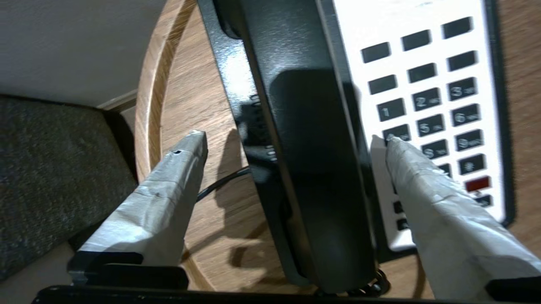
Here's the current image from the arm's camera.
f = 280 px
* **camera distance pixel 127,12 minus pixel 497,180:** 22cm
* **pixel 263,234 / pixel 497,180 distance:** 16cm
* **closer to viewer pixel 494,79 vs pixel 218,205:** pixel 494,79
* **pixel 71,202 z distance from camera:** 51cm
* **pixel 263,234 or pixel 499,132 farther away:** pixel 263,234
